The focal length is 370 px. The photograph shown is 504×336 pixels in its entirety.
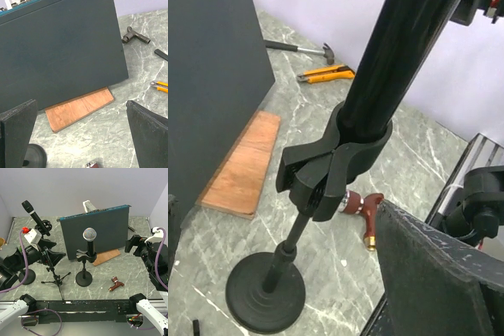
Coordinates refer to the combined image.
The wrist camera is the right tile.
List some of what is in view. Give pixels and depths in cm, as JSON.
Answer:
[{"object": "microphone", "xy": [396, 48], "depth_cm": 21.0}]

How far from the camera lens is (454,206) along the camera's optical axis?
70.6 centimetres

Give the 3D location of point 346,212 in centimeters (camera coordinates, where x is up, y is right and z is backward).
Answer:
(-7.3, 1.6, -61.5)

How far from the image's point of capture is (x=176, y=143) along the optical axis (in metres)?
0.465

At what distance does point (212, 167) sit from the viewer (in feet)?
1.805

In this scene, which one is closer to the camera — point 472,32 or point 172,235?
point 172,235

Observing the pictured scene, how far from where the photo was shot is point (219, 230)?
53.5 centimetres

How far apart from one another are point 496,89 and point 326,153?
0.637 meters

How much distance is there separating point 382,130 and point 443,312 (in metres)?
0.192

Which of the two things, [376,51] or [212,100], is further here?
[212,100]

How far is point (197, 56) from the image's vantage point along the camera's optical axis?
19.07 inches

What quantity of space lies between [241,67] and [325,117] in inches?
8.35

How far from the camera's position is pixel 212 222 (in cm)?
53.8

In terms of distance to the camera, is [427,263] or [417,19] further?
[417,19]

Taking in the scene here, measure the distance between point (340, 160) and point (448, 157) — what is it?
1.906 ft

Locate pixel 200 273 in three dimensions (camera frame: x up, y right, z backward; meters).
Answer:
(-0.145, -0.186, -0.490)

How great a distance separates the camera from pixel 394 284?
0.122 meters

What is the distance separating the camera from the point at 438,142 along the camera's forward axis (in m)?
0.809
